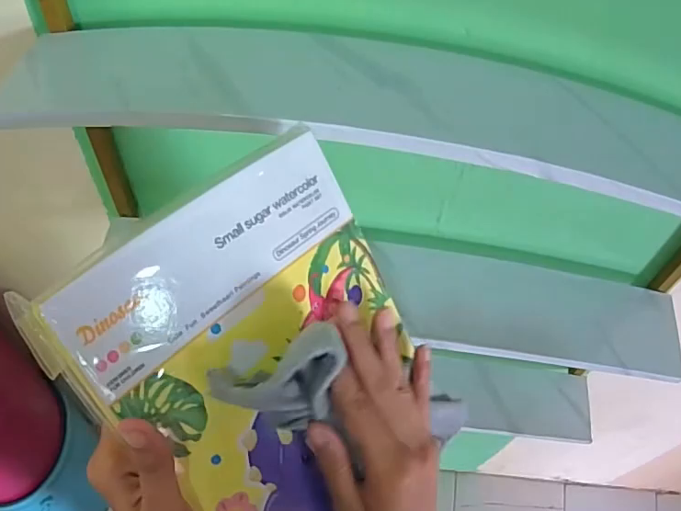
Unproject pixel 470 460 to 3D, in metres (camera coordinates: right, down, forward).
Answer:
(0.322, 0.483, 1.281)

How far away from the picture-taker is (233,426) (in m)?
0.251

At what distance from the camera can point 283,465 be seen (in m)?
0.269

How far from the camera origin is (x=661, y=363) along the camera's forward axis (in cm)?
52.3

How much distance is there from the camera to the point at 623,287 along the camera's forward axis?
57.0cm

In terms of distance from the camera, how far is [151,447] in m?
0.209

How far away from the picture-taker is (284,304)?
0.892 ft

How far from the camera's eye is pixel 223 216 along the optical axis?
25.3 cm

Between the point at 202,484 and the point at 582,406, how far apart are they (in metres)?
0.658

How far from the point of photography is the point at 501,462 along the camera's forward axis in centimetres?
119.8

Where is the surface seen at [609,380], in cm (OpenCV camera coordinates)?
(50.8, 20.9, 95.7)

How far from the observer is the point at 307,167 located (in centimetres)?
28.5

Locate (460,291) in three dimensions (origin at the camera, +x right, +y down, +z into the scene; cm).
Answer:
(11.7, 3.3, 54.6)

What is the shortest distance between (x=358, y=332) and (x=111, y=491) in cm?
14.4
